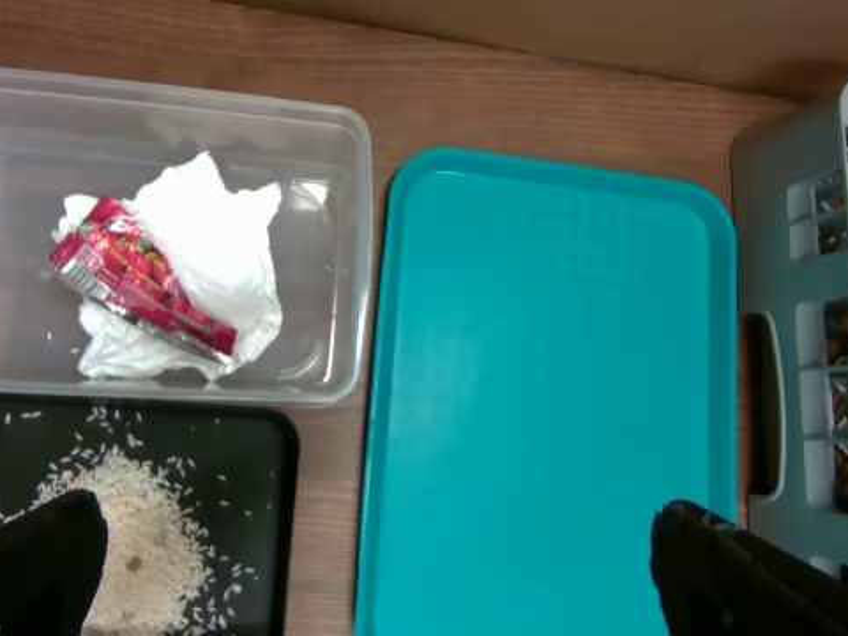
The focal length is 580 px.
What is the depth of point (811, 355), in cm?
43.9
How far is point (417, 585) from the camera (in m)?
0.429
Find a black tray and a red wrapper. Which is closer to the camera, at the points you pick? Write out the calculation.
Black tray: at (241, 440), depth: about 42.3 cm
Red wrapper: at (106, 258), depth: about 37.8 cm
Depths: 37.8 < 42.3
Closer to the camera: red wrapper
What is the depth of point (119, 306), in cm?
37.7
